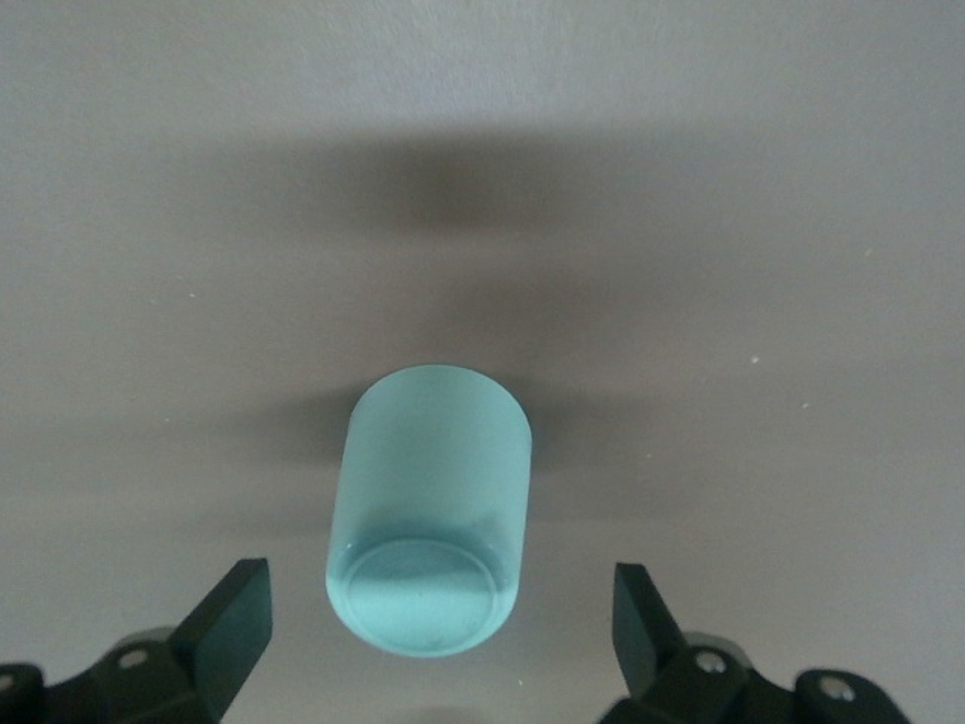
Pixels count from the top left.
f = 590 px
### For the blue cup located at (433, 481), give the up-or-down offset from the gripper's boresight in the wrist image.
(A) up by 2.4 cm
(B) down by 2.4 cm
(A)

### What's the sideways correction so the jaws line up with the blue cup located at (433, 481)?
Left by 0.5 cm.

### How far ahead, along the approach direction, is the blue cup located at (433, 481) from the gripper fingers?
1.2 cm.

